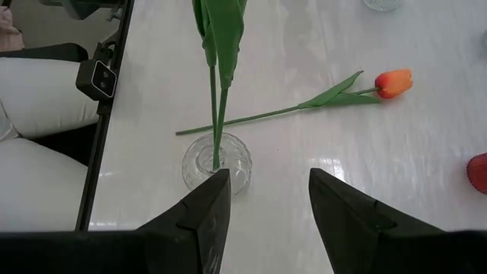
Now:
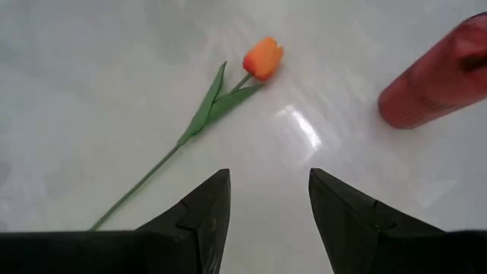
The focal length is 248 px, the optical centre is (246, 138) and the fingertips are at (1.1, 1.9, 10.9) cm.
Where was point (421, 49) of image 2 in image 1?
out of view
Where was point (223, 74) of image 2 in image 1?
[355, 78]
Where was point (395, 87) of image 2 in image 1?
out of view
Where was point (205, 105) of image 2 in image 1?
[331, 92]
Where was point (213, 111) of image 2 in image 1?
[335, 98]
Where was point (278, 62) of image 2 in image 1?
[404, 90]
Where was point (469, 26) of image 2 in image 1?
out of view
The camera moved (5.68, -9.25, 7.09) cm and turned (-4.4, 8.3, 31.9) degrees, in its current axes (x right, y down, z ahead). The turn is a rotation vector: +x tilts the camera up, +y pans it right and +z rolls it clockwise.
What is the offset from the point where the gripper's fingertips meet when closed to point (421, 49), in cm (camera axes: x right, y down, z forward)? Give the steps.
Match in image 1: out of view, so can't triangulate
Estimated depth ≈ 26.8 cm
Right of the camera ≈ 19.1 cm
Down from the camera ≈ -9.8 cm
From the fingertips = (right, down, depth) − fingertips = (19.1, -9.8, 26.8) − (1.1, 1.9, 10.9) = (18.0, -11.7, 15.9) cm
Is that point where the fingertips would close? no
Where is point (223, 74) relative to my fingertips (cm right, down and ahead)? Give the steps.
Match in image 1: (355, 78)
Lens distortion: small
Corrected for the turn = (355, 78) rotated by (4.4, -8.3, -31.9) degrees = (267, 22)
Disparity in y = 22 − 74 = -52 px
Pixels from centre = 22 − 138 = -116 px
Depth = (focal length × move down − pixels from centre × move ahead) ÷ disparity = (248 × (-9.25) − (-116) × 7.09) ÷ (-52) = (-2294 − (-822.44)) ÷ (-52) = -1471.56 ÷ (-52) = 28.3 cm
Right of the camera = (x − centre x) × depth ÷ focal length = (223 − 246) × 28.3 ÷ 248 = -2.6 cm
Down from the camera = (y − centre y) × depth ÷ focal length = (74 − 138) × 28.3 ÷ 248 = -7.3 cm
From the fingertips = (right, down, depth) − fingertips = (-2.6, -7.3, 28.3) − (1.1, 1.9, 10.9) = (-3.7, -9.2, 17.4) cm
Is that point where the fingertips would close? no
